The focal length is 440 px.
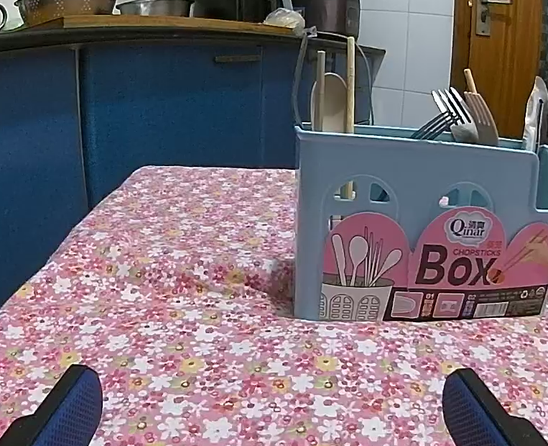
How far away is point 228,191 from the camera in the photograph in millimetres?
487

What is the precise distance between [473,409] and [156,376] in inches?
6.34

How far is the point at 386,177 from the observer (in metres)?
0.237

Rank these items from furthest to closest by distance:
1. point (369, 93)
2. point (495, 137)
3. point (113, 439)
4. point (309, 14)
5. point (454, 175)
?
point (369, 93) > point (309, 14) > point (495, 137) > point (454, 175) > point (113, 439)

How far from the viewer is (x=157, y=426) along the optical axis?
0.571 feet

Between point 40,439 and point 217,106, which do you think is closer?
point 40,439

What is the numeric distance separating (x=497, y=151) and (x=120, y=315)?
9.51 inches

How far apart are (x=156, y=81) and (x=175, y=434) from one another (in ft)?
2.031

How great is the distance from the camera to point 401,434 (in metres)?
0.173

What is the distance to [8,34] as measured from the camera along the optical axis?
1.359 feet

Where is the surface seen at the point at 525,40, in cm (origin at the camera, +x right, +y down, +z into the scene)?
(80.5, -60.0, 117.6)

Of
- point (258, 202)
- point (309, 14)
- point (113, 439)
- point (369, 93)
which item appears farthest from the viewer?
point (369, 93)

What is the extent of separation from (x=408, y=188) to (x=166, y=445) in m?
0.179

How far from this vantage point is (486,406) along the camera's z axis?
0.086 metres

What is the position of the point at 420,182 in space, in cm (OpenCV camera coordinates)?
(8.1, -2.3, 23.5)

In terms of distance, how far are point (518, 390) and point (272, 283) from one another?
0.177 metres

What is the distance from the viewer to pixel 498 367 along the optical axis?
21.2 centimetres

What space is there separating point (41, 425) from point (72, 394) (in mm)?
14

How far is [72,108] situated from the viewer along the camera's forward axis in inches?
21.77

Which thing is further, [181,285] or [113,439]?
[181,285]

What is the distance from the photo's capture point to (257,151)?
3.243 ft

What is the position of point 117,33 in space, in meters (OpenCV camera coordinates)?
(-0.224, -0.274, 0.567)

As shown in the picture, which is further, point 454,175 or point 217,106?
point 217,106
